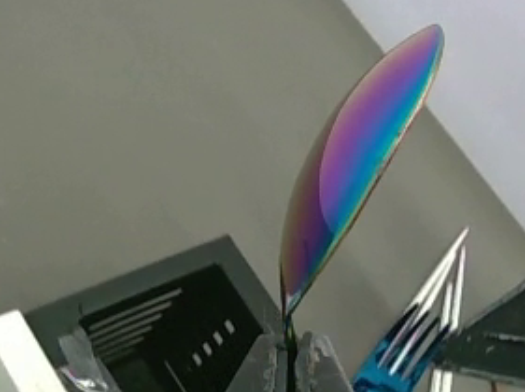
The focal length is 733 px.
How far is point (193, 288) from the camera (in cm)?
34.1
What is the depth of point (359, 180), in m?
0.118
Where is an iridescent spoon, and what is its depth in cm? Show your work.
Location: (357, 165)
Opposite edges: (316, 144), (379, 181)
Span in the image = √((379 − 316)² + (181 − 144)²) = 73 px
Real span ≈ 1.2 cm
Depth = focal length × real span ÷ span in the image = 733 × 1.2 ÷ 73 = 12.0 cm
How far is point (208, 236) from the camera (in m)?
0.515
